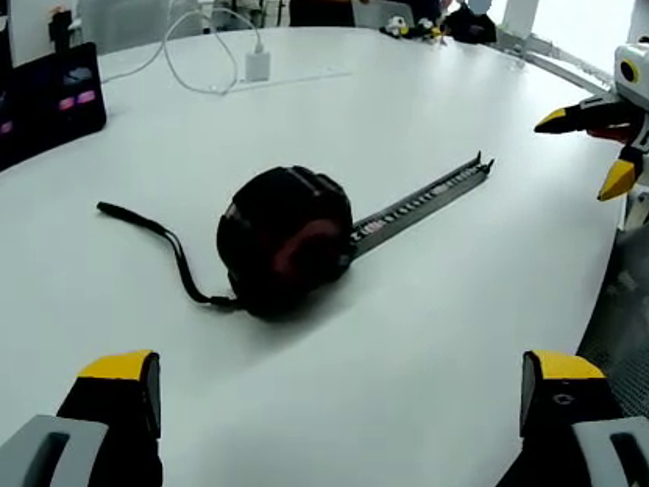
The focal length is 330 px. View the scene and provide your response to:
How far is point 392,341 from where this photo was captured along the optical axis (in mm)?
215

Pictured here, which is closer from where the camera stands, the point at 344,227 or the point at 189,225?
the point at 344,227

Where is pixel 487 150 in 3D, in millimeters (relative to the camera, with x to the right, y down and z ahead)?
(246, -136, 441)

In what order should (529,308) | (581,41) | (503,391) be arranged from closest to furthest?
(503,391) < (529,308) < (581,41)

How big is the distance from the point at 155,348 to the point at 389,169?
300 millimetres

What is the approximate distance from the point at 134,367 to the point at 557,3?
567.9 centimetres

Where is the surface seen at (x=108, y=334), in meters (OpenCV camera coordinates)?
(-0.151, 0.068, 0.189)

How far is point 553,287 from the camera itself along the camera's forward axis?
251mm

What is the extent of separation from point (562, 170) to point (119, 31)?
1324 millimetres

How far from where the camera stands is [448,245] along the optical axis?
0.284 metres

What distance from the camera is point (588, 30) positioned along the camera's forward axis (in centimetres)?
276.8

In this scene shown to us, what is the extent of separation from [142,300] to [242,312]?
3.04 inches

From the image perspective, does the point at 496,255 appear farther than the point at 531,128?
No

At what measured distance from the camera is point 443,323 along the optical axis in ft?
0.741

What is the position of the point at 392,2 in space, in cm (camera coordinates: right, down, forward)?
(31.3, -117.0, 127.3)

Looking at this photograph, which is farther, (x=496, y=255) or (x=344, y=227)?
(x=496, y=255)

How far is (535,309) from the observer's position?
23.3cm

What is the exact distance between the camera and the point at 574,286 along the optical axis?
25.1 cm

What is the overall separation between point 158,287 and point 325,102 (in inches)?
15.85

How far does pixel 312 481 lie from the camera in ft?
0.483

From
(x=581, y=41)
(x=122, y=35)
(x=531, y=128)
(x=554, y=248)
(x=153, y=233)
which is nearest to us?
(x=153, y=233)

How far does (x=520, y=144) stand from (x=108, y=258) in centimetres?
60.9

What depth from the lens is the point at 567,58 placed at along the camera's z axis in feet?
10.784
